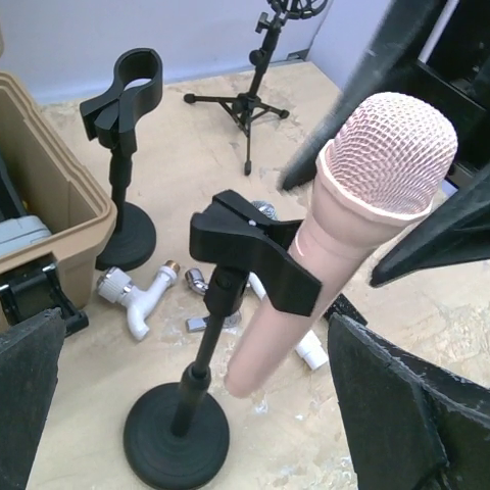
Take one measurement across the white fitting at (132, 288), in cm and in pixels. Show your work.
Actual size ≈ 7.1 cm
Endpoints: (104, 273), (157, 302)
Size in the image = √((157 − 104)² + (302 − 273)²) = 60 px
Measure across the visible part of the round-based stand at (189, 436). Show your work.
Actual size ≈ 11.0 cm
Endpoints: (124, 436), (229, 436)
Size in the image = 229 − 124 = 105 px
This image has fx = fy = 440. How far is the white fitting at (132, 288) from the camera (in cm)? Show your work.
Distance = focal length × actual size ÷ size in the image = 440 × 7.1 ÷ 60 = 52.1 cm
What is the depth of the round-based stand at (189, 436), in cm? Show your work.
Distance = focal length × actual size ÷ size in the image = 440 × 11.0 ÷ 105 = 46.1 cm
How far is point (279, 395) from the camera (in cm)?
51.7
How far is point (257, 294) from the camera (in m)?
0.58
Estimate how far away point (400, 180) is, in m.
0.16
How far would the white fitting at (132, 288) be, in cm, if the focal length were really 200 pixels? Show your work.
Distance = focal length × actual size ÷ size in the image = 200 × 7.1 ÷ 60 = 23.7 cm
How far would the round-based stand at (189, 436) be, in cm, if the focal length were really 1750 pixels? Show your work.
Distance = focal length × actual size ÷ size in the image = 1750 × 11.0 ÷ 105 = 183.3 cm
